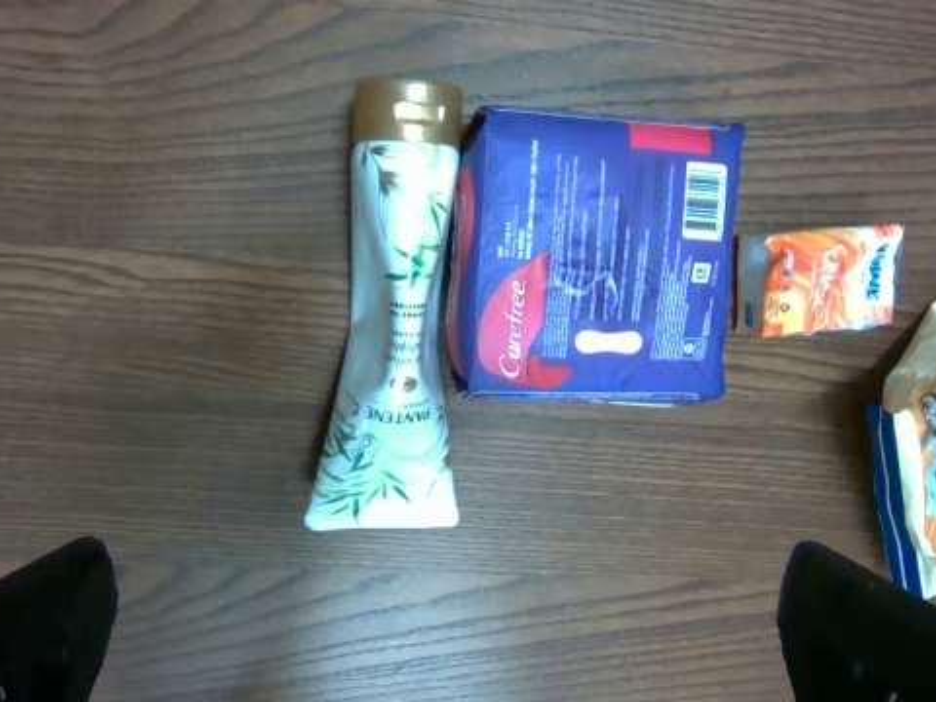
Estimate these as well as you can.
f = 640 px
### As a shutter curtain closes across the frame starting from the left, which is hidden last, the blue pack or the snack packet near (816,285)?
the snack packet

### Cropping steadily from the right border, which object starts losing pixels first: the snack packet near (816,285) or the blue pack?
the snack packet

